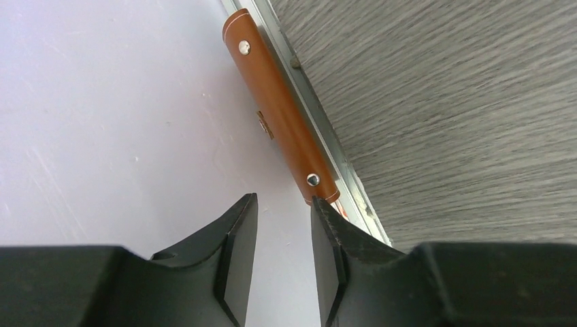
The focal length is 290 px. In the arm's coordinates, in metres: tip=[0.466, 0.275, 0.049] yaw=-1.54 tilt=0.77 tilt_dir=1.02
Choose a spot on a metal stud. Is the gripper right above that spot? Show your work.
Metal stud: at (313, 180)
Where the gripper would land: (299, 188)
Error right in the picture ≈ 0.008 m
Error up in the picture ≈ 0.008 m
Picture right, in the arm's axes = (cos(yaw), sin(yaw)) = (cos(-1.54), sin(-1.54)) = (0.031, -1.000)
Picture up, in the arm's axes = (-sin(yaw), cos(yaw)) = (1.000, 0.031)
Move = error right · picture right + error up · picture up = 0.008 · (0.031, -1.000) + 0.008 · (1.000, 0.031) = (0.008, -0.008) m
Target = tip + move = (0.466, 0.275) + (0.008, -0.008) = (0.474, 0.267) m
Distance to move = √(0.008² + (-0.008)²) = 0.011 m
Lined up (within 0.02 m)? 0.011 < 0.02, so yes
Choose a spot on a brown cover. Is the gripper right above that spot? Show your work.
Brown cover: at (261, 74)
Where the gripper would land: (299, 188)
Error right in the picture ≈ -0.021 m
Error up in the picture ≈ 0.059 m
Picture right, in the arm's axes = (cos(yaw), sin(yaw)) = (cos(-1.54), sin(-1.54)) = (0.031, -1.000)
Picture up, in the arm's axes = (-sin(yaw), cos(yaw)) = (1.000, 0.031)
Move = error right · picture right + error up · picture up = -0.021 · (0.031, -1.000) + 0.059 · (1.000, 0.031) = (0.058, 0.023) m
Target = tip + move = (0.466, 0.275) + (0.058, 0.023) = (0.524, 0.298) m
Distance to move = √(0.058² + 0.023²) = 0.062 m
Lined up (within 0.02 m)? 0.062 ≥ 0.02, so no
